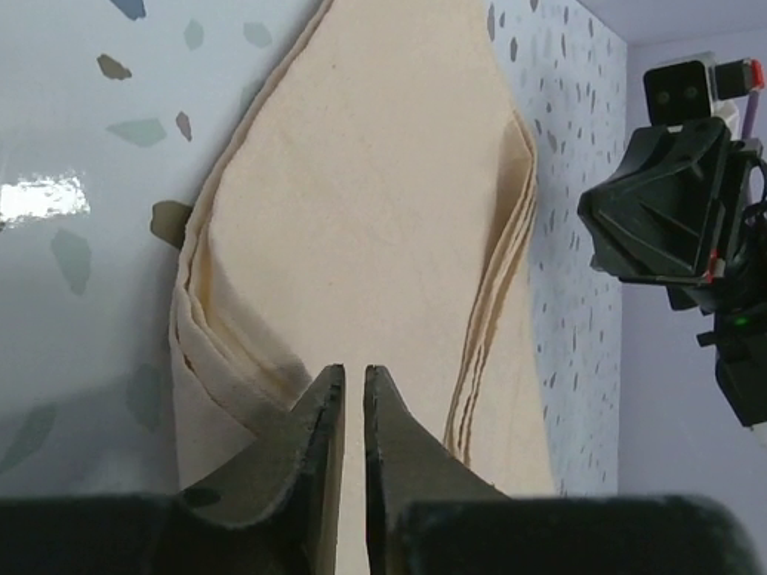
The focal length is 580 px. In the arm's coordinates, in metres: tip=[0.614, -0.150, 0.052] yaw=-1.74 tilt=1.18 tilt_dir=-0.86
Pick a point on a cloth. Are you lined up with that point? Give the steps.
Cloth: pixel (360, 225)
Going straight down, the gripper lands at: (263, 356)
Gap right in the picture ≈ 0.051 m
Gap up in the picture ≈ 0.038 m
Picture right, in the arm's axes = (cos(yaw), sin(yaw)) = (cos(-1.74), sin(-1.74)) = (-0.168, -0.986)
Picture up, in the arm's axes = (-sin(yaw), cos(yaw)) = (0.986, -0.168)
Move = gap right × picture right + gap up × picture up = 0.051 × (-0.168, -0.986) + 0.038 × (0.986, -0.168) = (0.029, -0.057) m
Goal = tip + move = (0.614, -0.150) + (0.029, -0.057) = (0.643, -0.207) m
Distance to move = √(0.029² + (-0.057)²) = 0.064 m
Lined up (within 0.02 m)? 0.064 ≥ 0.02, so no
